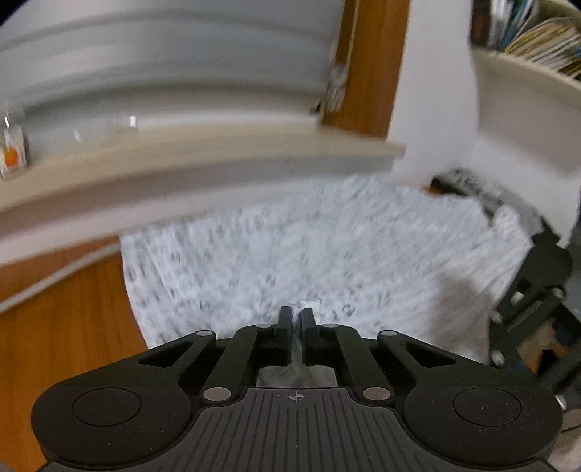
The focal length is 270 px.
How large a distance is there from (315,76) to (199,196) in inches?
11.36

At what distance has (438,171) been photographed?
27.47 inches

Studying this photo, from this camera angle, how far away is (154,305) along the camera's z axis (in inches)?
8.08

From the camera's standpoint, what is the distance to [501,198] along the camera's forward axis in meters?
0.599

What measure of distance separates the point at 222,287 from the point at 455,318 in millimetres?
243

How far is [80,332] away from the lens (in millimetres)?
171

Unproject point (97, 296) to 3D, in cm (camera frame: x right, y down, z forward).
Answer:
(-19.4, 5.0, 21.0)

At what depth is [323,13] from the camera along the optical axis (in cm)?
33.7

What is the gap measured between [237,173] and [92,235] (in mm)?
223

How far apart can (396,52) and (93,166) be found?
1.639 ft

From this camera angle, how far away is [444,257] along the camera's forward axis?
34.7cm

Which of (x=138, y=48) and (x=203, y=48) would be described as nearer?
(x=138, y=48)

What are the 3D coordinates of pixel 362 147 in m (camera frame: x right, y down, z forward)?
(0.110, -0.161, 0.420)

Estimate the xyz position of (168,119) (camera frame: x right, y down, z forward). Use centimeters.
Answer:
(-18.1, -17.8, 32.6)

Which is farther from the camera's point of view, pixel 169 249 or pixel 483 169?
pixel 483 169

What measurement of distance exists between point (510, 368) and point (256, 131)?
1.208 feet

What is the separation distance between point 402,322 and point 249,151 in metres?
0.255

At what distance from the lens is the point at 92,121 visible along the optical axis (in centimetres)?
24.9

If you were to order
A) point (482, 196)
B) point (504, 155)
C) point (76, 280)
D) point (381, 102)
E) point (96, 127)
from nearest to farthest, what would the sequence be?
point (76, 280) < point (96, 127) < point (381, 102) < point (482, 196) < point (504, 155)

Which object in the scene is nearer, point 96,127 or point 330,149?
point 96,127

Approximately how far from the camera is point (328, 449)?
39 millimetres

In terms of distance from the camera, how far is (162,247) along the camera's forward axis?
238mm

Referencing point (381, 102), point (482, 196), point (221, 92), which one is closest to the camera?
point (221, 92)
